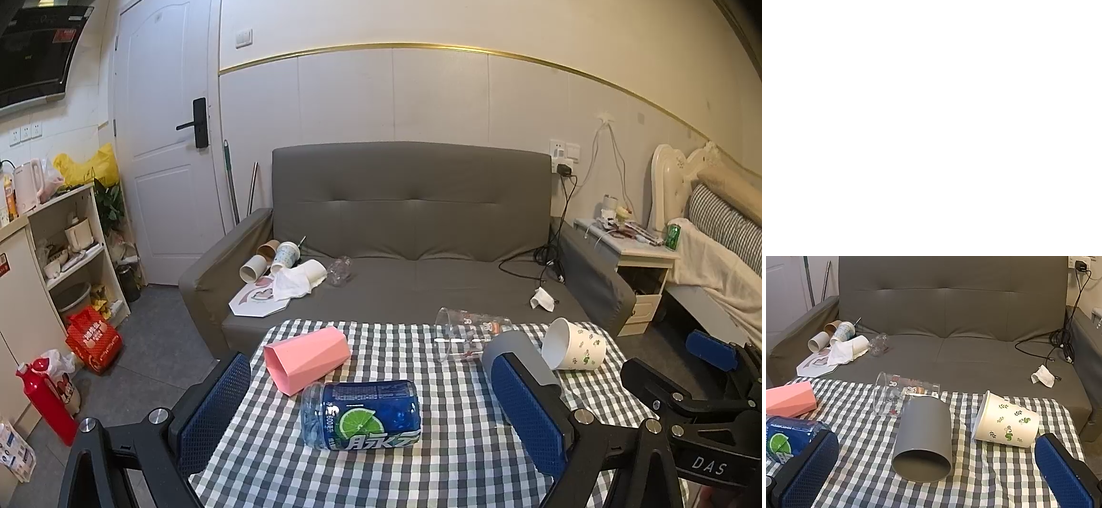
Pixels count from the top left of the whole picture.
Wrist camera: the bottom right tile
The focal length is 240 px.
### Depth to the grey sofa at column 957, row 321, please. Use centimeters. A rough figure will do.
108 cm

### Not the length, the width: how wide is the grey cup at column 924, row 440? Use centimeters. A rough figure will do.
7 cm

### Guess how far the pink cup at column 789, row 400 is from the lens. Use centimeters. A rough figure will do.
34 cm

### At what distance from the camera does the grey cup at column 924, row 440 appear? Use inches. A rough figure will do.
10 in

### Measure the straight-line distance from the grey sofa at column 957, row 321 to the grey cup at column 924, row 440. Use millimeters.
886 mm

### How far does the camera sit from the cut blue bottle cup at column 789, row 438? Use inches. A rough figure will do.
10 in

